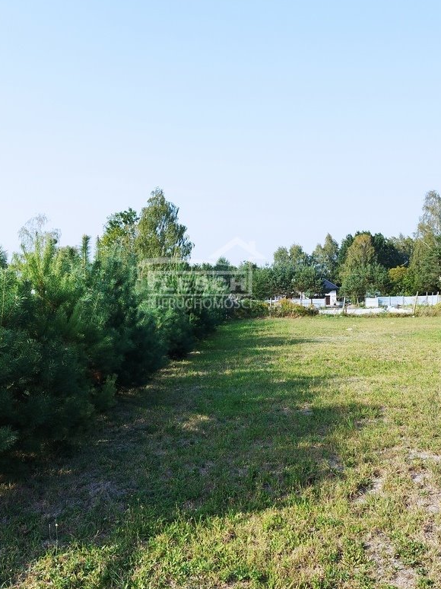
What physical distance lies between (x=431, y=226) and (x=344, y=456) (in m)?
53.9

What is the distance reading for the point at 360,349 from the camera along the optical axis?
11.0 m

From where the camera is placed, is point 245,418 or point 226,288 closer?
point 245,418

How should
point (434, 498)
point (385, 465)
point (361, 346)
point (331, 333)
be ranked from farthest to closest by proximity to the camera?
point (331, 333), point (361, 346), point (385, 465), point (434, 498)

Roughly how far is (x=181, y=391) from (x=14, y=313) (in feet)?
13.0

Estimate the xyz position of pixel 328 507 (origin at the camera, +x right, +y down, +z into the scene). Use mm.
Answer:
(709, 1397, 2920)

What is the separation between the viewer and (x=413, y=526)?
2.67 meters

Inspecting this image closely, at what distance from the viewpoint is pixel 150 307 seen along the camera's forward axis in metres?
8.49

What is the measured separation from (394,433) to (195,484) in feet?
6.99

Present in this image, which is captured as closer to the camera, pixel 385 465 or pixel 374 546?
pixel 374 546

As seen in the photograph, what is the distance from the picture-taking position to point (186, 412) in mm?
5581

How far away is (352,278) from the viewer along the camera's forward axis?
166 ft

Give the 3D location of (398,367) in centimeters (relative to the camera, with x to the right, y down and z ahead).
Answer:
(316, 131, 805)

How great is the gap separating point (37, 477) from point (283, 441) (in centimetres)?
218

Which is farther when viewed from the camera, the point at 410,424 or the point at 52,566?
the point at 410,424

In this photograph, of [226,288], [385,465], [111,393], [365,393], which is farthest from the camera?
[226,288]

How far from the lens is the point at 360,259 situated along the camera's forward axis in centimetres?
6014

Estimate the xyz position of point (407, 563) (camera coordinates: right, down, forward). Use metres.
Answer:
(0.98, 1.40, 2.32)

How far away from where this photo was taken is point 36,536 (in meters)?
2.67

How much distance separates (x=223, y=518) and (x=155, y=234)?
2833cm

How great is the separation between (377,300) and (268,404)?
1727 inches

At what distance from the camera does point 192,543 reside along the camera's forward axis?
254cm

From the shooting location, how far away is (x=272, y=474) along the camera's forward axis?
3515 mm
